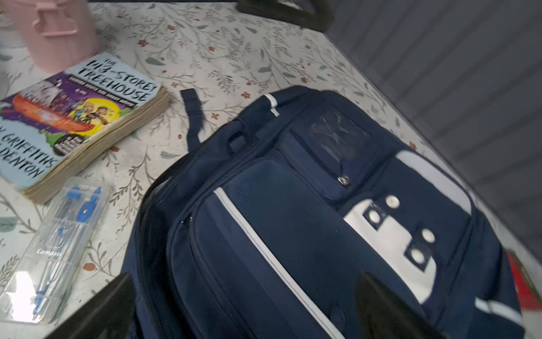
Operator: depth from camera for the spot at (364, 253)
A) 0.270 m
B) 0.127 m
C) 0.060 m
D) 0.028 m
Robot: A
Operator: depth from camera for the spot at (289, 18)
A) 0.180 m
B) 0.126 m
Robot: A
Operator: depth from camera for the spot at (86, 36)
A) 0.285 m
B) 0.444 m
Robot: A
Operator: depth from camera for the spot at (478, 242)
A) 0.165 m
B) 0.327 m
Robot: B
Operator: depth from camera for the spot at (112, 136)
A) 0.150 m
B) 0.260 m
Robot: B
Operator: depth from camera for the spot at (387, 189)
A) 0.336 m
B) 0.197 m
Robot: A
